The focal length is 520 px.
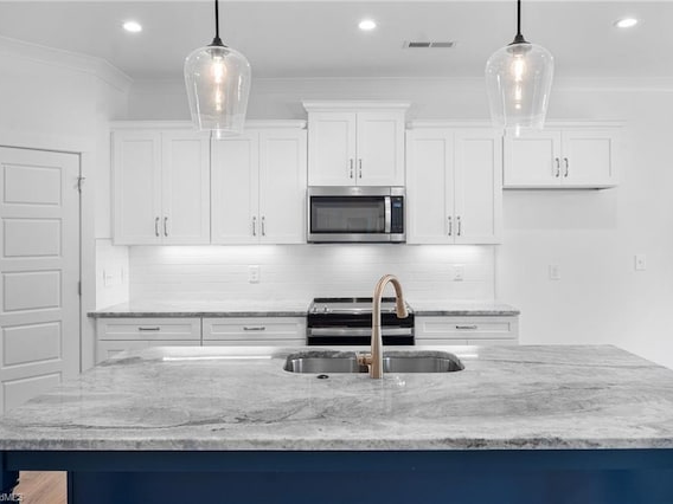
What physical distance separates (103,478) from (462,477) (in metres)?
1.06

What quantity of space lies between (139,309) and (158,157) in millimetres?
1115

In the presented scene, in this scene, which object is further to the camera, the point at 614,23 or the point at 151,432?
the point at 614,23

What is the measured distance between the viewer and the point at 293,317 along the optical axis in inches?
142

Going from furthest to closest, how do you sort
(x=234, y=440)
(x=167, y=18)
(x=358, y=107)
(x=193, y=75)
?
(x=358, y=107), (x=167, y=18), (x=193, y=75), (x=234, y=440)

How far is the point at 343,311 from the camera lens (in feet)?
11.6

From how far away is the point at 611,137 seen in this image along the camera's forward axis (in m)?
3.78

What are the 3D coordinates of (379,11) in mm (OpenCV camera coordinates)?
(244, -1357, 2930)

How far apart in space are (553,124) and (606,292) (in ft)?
4.71

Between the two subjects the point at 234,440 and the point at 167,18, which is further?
the point at 167,18

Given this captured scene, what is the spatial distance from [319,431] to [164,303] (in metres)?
3.04

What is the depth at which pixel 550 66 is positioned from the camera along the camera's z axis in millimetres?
1756

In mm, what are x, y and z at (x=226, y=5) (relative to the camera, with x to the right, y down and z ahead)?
(-599, -1352, 2873)

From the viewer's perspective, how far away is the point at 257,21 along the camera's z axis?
10.1ft

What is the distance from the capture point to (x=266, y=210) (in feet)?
12.7

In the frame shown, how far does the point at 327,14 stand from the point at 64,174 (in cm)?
209

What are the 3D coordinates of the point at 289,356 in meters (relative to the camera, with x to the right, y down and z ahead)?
(-0.19, 0.42, 2.11)

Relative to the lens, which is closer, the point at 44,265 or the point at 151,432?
the point at 151,432

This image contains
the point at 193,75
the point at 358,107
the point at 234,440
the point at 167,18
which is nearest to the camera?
the point at 234,440

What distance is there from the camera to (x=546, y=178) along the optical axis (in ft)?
12.5

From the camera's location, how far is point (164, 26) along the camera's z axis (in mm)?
3157

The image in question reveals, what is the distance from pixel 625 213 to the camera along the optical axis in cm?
412

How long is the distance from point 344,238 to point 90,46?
2.10 meters
